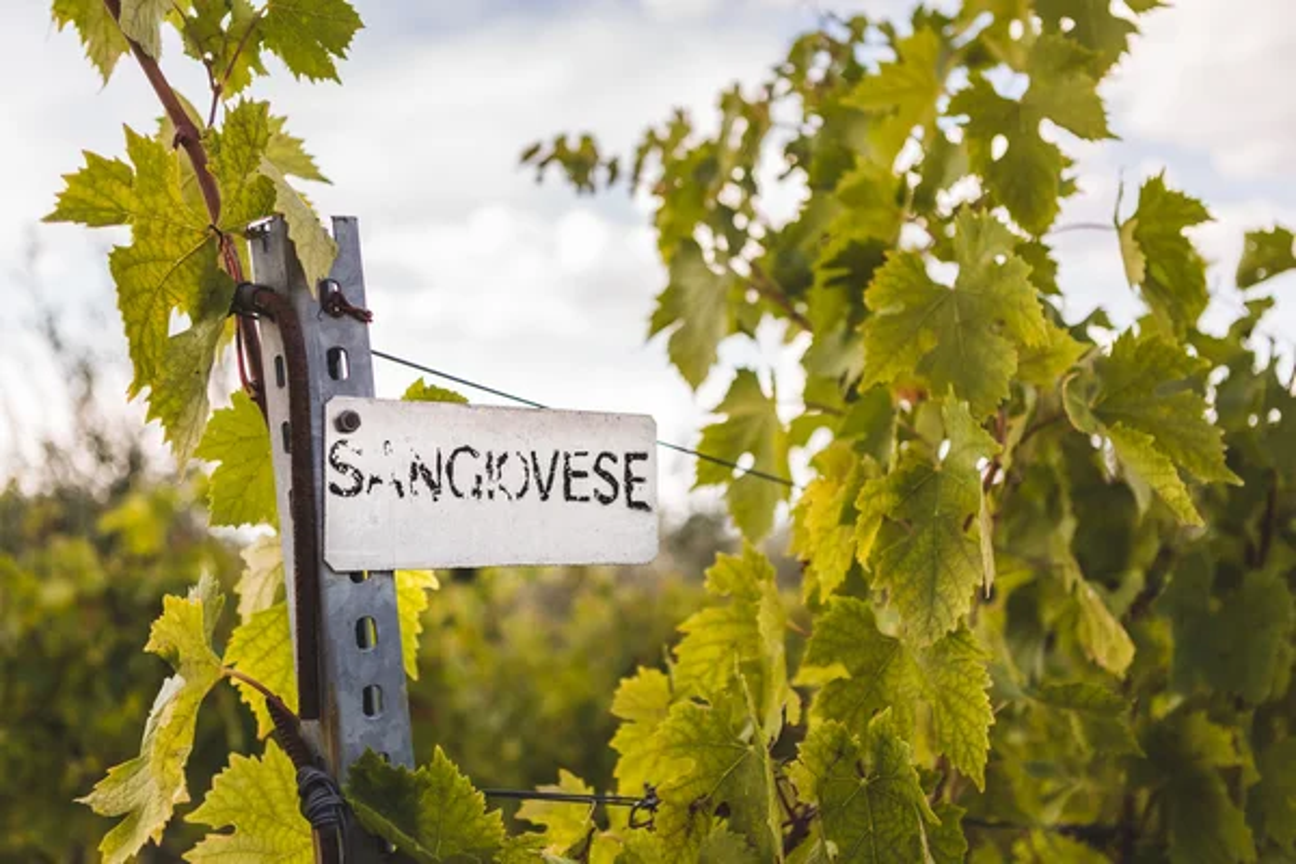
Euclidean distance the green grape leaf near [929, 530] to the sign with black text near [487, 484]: 10.3 in.
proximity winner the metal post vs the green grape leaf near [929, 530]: The metal post.
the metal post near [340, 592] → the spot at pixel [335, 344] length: 4.8 in.
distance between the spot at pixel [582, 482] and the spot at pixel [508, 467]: 1.7 in.
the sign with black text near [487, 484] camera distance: 37.7 in.
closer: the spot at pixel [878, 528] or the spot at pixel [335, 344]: The spot at pixel [335, 344].
